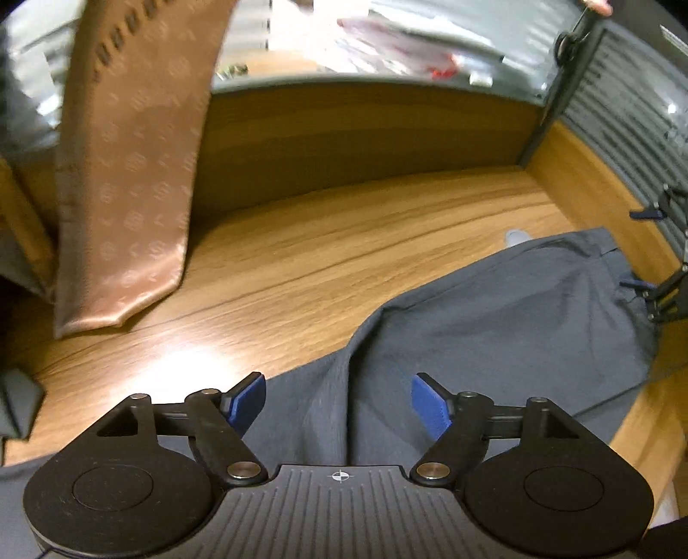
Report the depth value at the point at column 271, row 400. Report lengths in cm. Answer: 20.4 centimetres
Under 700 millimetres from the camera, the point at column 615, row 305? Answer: yes
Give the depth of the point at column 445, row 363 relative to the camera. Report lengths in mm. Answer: 239 millimetres
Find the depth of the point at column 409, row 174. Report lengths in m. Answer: 0.361 metres
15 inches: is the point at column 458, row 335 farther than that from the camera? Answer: no
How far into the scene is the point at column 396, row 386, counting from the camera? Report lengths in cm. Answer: 22.4 centimetres
